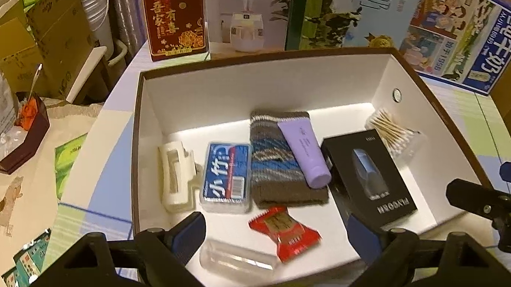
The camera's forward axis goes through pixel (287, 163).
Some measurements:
Operator: Relative to the camera, what is the 3D location of the purple tube? Give three values in inches along the axes x right, y down, z forward.
Robot: (1.5, -0.1, 13.3)
Operator: position of the cream hair clip wrt camera, x right, y down, z forward, units inches?
Robot: (-4.7, 1.0, 12.5)
